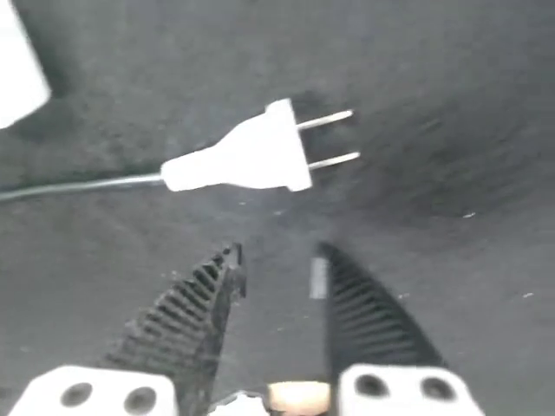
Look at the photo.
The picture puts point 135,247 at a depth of 13.9 cm.
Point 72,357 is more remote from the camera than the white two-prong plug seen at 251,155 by 6.8 cm.
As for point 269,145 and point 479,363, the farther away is point 479,363.
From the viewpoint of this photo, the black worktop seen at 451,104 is 10.4 cm away.
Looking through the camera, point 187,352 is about 8.5 cm away.
